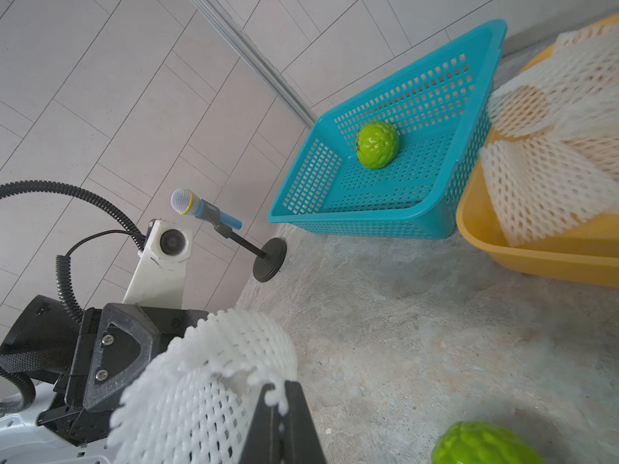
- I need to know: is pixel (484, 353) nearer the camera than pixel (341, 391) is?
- Yep.
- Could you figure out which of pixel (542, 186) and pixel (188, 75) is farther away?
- Pixel (188, 75).
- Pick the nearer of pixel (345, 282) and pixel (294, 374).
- Pixel (294, 374).
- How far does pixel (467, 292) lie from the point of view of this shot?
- 31.1 cm.
